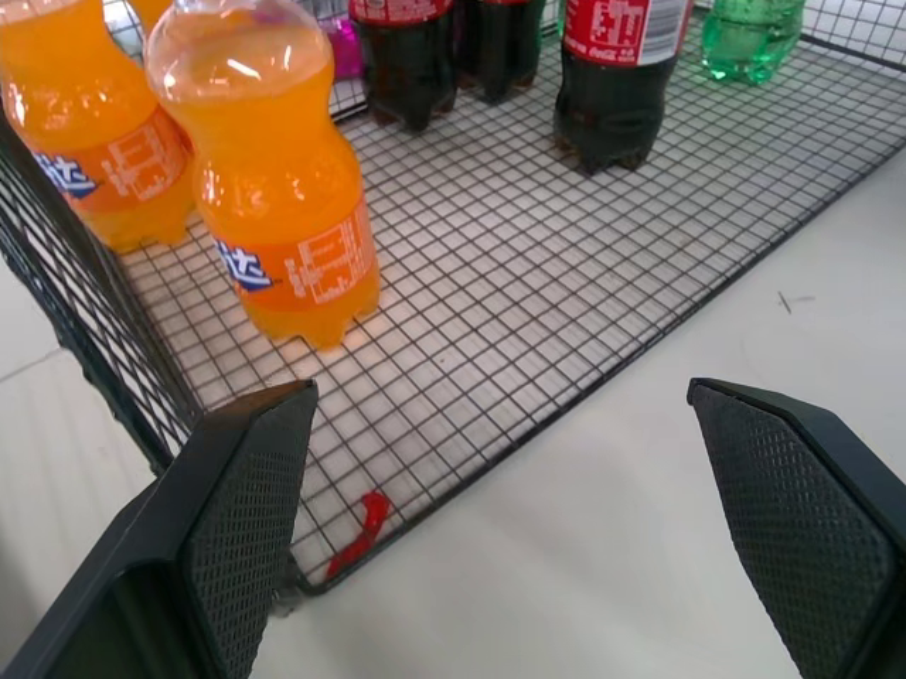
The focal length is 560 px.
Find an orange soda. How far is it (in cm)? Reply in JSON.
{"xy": [276, 170], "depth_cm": 18.4}
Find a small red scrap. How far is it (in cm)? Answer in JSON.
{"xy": [373, 521], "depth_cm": 20.2}
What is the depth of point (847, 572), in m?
0.06
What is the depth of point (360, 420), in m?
0.23
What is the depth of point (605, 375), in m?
0.23
